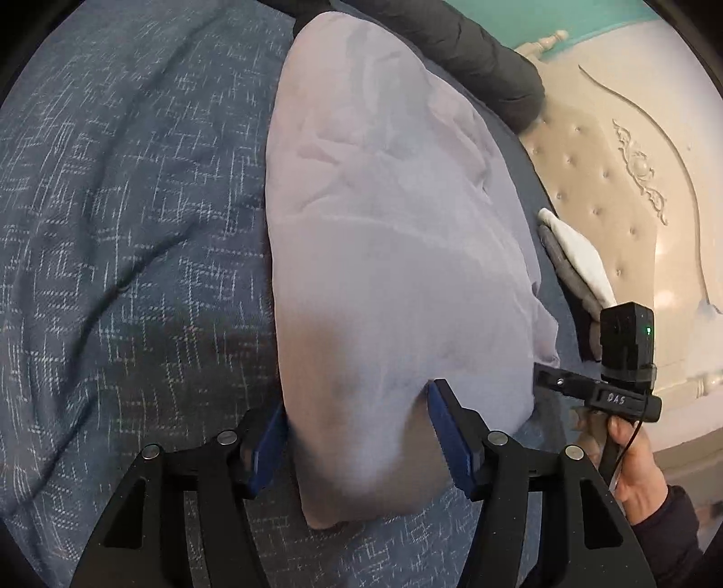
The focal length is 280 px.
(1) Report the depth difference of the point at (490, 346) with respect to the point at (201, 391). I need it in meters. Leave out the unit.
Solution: 0.050
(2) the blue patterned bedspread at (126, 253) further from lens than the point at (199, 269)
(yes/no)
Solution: No.
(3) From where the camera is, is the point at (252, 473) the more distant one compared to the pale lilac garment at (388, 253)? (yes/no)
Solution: No.
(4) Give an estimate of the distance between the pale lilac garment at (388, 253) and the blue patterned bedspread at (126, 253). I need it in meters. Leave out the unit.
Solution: 0.116
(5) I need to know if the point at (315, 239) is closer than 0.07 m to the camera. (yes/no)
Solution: No.
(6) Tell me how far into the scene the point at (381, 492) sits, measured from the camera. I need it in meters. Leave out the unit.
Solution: 0.101
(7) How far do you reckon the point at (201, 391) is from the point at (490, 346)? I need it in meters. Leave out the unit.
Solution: 0.150
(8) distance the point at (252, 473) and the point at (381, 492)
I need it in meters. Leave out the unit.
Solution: 0.066
